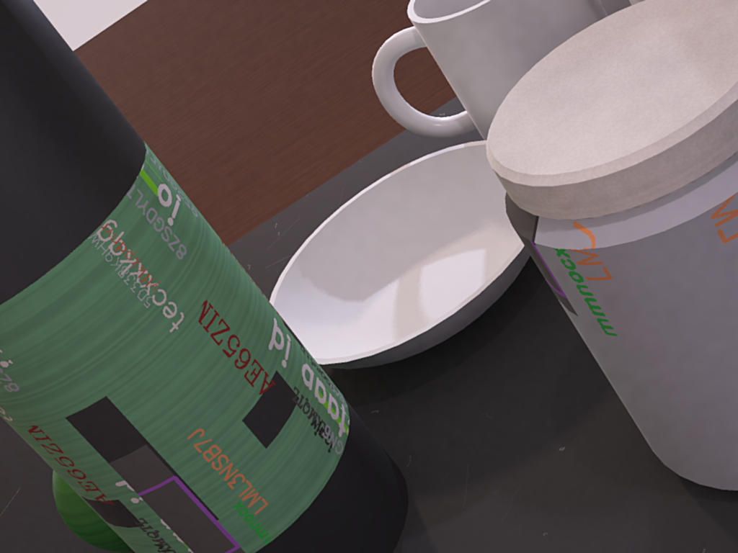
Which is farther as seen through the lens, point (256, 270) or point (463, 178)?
point (256, 270)

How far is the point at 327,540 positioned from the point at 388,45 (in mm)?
255

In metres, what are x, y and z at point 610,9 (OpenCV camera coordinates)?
(0.118, -0.131, 0.600)

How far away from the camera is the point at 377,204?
0.567 m

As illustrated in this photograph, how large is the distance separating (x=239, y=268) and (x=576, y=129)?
12.8 centimetres

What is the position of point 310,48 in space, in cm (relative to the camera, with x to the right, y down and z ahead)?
(-16.1, -62.6, 335.9)

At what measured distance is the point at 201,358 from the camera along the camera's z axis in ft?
1.185

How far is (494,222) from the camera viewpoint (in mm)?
531

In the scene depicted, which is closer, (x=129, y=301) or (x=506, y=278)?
(x=129, y=301)

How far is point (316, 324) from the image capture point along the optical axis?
532 mm

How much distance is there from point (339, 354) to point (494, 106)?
0.428 feet

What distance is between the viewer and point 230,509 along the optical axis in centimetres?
37.8

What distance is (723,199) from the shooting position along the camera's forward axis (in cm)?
28.8

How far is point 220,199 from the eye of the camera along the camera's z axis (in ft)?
9.468

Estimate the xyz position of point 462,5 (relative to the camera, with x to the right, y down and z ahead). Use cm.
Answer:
(4.4, -12.8, 57.6)

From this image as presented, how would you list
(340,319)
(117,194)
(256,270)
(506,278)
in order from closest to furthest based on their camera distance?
1. (117,194)
2. (506,278)
3. (340,319)
4. (256,270)

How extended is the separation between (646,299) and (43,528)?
0.345 m

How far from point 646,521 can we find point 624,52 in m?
0.138

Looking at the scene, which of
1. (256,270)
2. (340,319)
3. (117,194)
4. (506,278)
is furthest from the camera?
(256,270)

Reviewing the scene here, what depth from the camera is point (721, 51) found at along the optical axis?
299mm

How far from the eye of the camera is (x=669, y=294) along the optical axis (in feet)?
0.996

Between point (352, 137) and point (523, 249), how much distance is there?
7.548 ft
